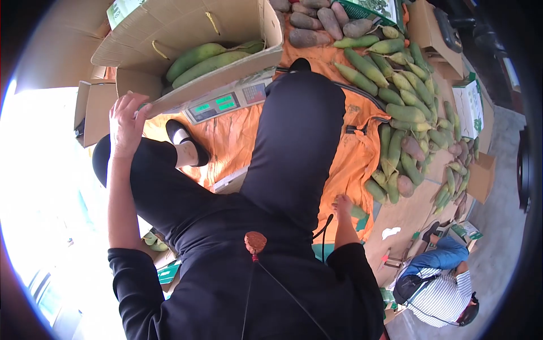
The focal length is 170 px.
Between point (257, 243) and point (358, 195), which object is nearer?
point (257, 243)

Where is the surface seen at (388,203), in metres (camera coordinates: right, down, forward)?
(0.637, 0.178, 0.731)

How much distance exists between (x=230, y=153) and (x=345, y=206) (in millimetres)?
473

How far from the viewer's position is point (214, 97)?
53.8cm

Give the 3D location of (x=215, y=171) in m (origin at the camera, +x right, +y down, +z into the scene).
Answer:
(-0.207, 0.010, 0.681)

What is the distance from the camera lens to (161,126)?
2.058ft

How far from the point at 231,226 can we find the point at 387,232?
38.71 inches

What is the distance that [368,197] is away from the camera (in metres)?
0.732

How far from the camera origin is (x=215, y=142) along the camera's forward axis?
65.4 centimetres

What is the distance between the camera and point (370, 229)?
762 millimetres

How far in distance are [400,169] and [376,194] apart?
0.583 feet

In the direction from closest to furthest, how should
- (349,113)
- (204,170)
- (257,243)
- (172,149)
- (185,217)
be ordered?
(257,243) < (185,217) < (172,149) < (349,113) < (204,170)

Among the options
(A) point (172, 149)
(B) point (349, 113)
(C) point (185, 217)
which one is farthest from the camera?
(B) point (349, 113)

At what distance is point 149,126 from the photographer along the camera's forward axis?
0.625m

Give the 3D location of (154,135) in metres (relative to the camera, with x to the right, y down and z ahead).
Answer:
(-0.490, -0.147, 0.632)

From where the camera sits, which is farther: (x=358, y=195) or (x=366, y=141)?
(x=358, y=195)

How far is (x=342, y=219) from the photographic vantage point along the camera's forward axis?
0.527 meters

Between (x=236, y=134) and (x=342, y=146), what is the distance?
1.418 ft

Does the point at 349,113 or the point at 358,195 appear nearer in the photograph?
the point at 349,113

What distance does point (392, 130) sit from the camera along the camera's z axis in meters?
0.588

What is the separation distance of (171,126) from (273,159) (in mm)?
539

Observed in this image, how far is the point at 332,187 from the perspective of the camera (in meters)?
0.694

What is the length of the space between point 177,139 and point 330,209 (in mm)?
734
